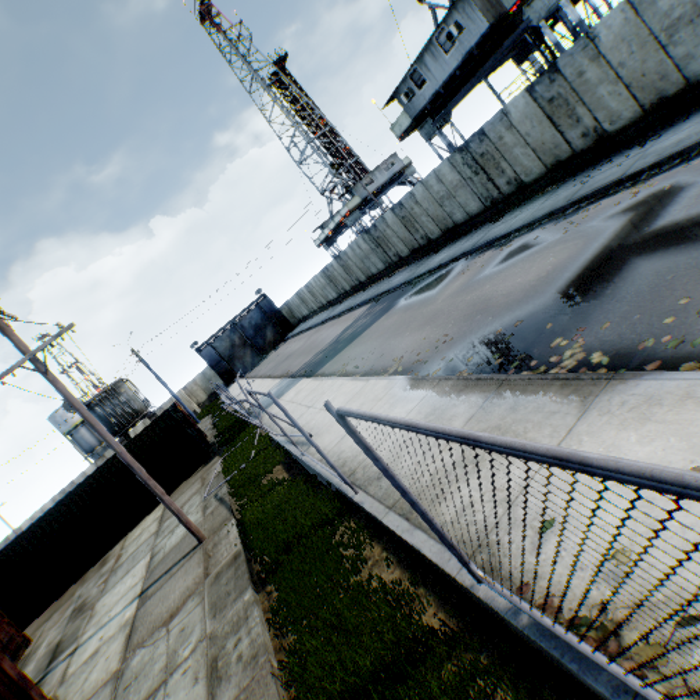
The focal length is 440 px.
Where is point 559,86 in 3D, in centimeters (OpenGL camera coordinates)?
(660, 840, -1399)

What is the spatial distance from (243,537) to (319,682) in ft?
17.0

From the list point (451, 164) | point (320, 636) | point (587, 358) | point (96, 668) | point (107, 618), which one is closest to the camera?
point (320, 636)

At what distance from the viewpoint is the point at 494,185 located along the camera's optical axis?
18644mm

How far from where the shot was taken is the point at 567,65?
43.9 ft

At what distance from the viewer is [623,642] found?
3070mm

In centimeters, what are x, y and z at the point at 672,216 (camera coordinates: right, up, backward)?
(577, 243, -820)

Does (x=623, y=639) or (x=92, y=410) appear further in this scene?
(x=92, y=410)

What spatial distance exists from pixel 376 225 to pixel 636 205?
18.8 meters

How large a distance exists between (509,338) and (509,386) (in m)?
2.18

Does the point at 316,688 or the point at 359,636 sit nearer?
the point at 316,688

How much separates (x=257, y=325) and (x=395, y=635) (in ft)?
171

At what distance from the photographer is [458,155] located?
18.9 metres

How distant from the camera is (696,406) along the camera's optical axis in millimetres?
4250

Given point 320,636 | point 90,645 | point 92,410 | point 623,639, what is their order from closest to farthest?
1. point 623,639
2. point 320,636
3. point 90,645
4. point 92,410

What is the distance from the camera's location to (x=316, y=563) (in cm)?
658

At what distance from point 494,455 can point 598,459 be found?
464 cm

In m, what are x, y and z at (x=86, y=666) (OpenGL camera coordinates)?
(-5.66, -6.72, -9.60)

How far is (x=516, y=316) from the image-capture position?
9.47 meters

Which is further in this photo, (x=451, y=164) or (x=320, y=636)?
(x=451, y=164)

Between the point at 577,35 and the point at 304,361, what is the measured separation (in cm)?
2028

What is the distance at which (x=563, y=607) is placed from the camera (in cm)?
360

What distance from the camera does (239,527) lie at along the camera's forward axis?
10597 mm
